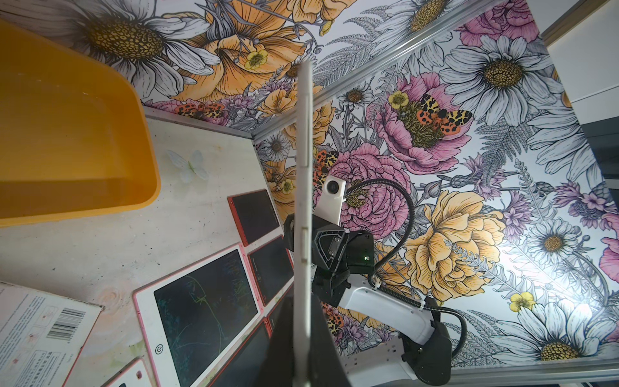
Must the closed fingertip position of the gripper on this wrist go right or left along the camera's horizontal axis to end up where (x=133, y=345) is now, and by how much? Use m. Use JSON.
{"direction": "left", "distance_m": 0.262}

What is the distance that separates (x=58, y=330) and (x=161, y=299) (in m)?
0.147

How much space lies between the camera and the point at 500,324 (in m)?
0.689

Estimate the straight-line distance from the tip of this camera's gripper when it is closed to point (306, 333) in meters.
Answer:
0.028

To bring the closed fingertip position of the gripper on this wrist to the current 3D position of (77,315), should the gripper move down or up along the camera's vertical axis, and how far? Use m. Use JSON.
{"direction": "down", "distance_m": 0.096}

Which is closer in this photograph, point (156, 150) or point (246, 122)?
point (156, 150)

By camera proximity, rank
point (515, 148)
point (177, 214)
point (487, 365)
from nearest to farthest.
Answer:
point (177, 214), point (515, 148), point (487, 365)

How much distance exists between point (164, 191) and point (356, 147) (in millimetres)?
627

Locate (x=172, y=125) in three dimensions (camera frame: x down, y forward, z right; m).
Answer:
(-0.146, 0.547, -0.328)

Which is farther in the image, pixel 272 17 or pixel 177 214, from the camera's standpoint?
pixel 177 214

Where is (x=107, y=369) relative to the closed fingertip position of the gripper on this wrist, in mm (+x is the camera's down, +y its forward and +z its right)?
(187, 206, -272)

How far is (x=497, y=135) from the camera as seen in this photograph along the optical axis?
0.663 m

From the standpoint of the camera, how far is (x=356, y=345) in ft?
2.846

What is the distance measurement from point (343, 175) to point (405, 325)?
51.0cm

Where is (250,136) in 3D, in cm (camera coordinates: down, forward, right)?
(-20.1, 91.9, -22.2)

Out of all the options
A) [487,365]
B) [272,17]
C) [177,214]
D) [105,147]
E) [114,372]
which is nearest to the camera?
[114,372]

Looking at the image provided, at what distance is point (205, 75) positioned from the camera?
1.683 ft

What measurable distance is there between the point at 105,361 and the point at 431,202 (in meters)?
0.858

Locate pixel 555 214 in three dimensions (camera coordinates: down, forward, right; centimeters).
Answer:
(7.5, 62.5, 73.0)

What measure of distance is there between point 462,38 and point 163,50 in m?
0.833

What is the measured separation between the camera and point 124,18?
0.332 metres

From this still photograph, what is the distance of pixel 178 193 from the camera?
1.626 feet

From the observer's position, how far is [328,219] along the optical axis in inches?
14.68

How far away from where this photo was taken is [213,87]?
563mm

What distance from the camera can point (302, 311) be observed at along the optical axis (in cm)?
7.0

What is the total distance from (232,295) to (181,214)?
0.220 meters

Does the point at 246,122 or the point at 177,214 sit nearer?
the point at 177,214
